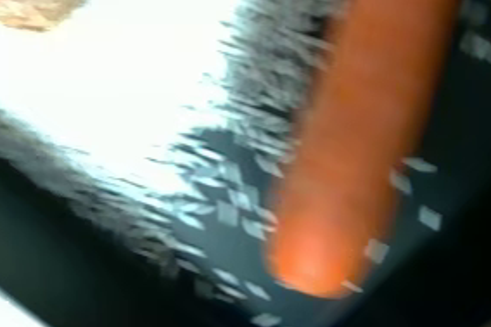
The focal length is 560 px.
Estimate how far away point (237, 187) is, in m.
0.171
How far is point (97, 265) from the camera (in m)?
0.171
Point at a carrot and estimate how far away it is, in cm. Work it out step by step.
Position in the image: (362, 123)
Edge pixels: (331, 53), (434, 88)
Span in the image = sqrt((434 - 331)**2 + (88 - 53)**2) = 109 px
Actual span ~ 2.8 cm
Depth = focal length * actual span / span in the image = 560 * 2.8 / 109 = 14.4 cm
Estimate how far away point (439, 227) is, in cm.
17.1
